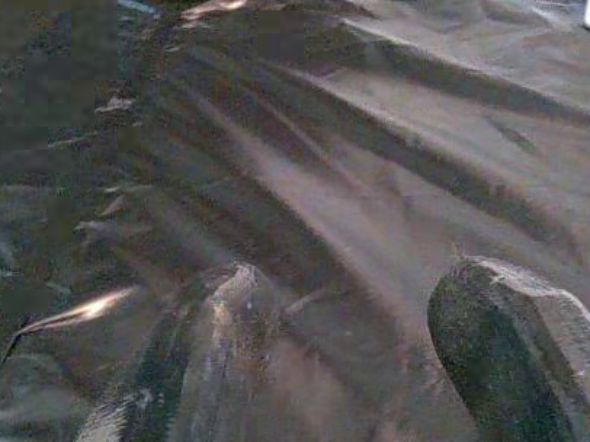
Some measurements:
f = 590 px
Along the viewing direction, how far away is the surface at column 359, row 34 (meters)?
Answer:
~0.48m.
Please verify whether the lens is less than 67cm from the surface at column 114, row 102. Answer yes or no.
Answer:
Yes.
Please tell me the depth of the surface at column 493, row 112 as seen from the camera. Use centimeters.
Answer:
~37cm.
